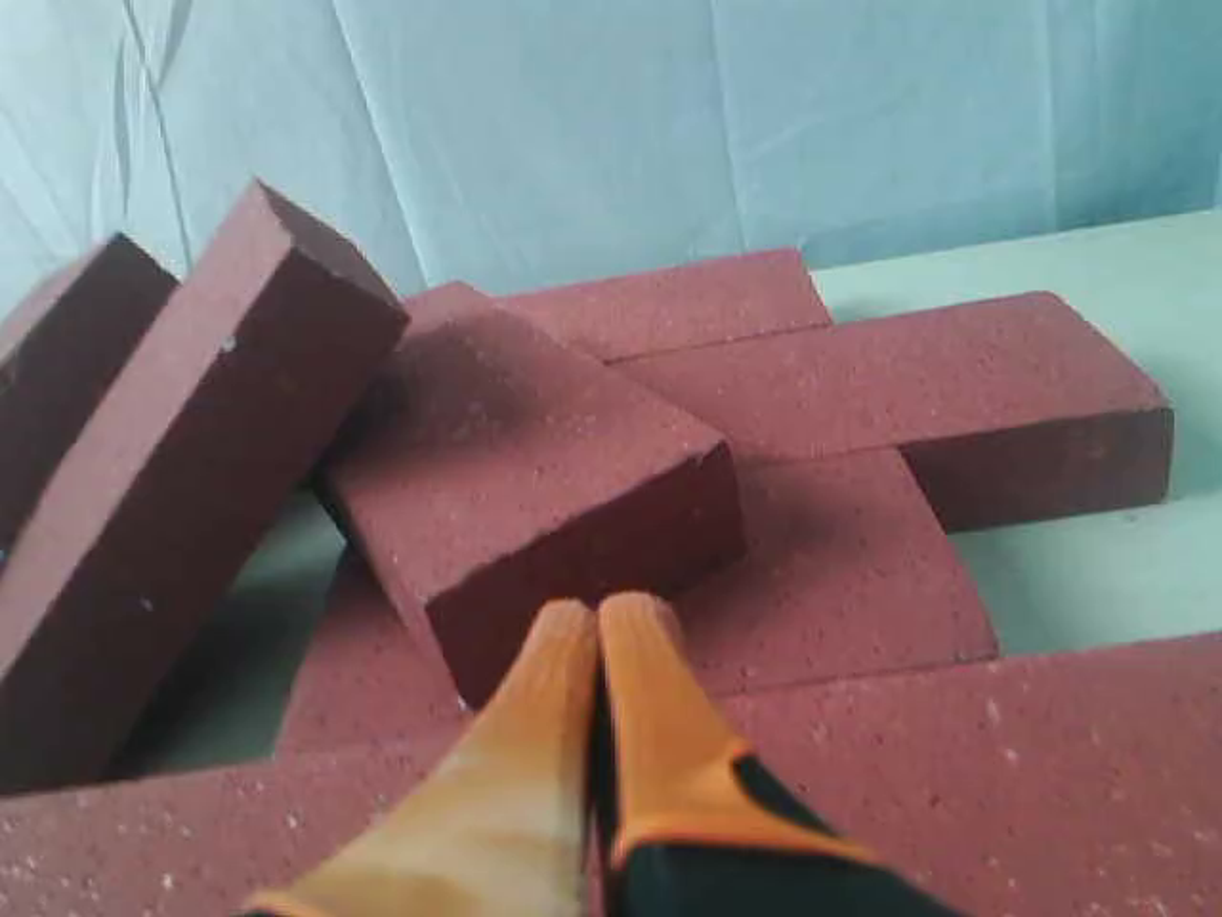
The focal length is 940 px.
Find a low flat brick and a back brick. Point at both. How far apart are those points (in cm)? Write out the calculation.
Low flat brick: at (841, 554), depth ≈ 33.5 cm
Back brick: at (671, 306), depth ≈ 54.2 cm
Gap in the image plane ≈ 12.2 cm
Depth gap = 54.2 − 33.5 = 20.7 cm
Total distance = √(gap in the image plane² + depth gap²) = √(12.2² + 20.7²) = 24.0 cm
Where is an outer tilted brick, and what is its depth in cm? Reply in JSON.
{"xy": [58, 346], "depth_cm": 45.1}
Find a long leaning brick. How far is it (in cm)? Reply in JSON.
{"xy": [191, 480], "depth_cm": 33.1}
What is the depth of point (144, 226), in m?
0.706
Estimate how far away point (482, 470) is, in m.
0.334
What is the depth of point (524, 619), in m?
0.302
